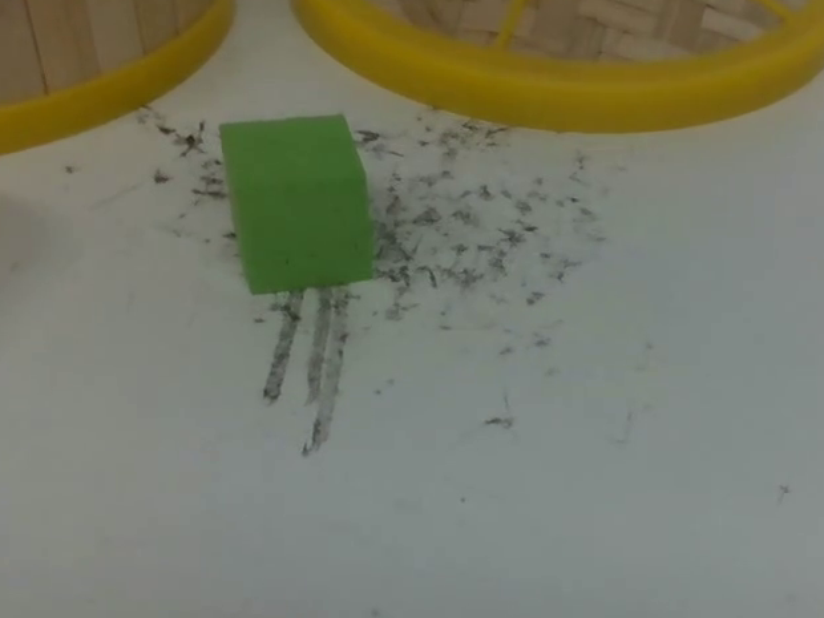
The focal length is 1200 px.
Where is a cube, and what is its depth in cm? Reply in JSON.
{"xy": [290, 157], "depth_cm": 32.6}
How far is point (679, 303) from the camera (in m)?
0.351
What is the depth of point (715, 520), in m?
0.290
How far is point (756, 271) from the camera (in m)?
0.365
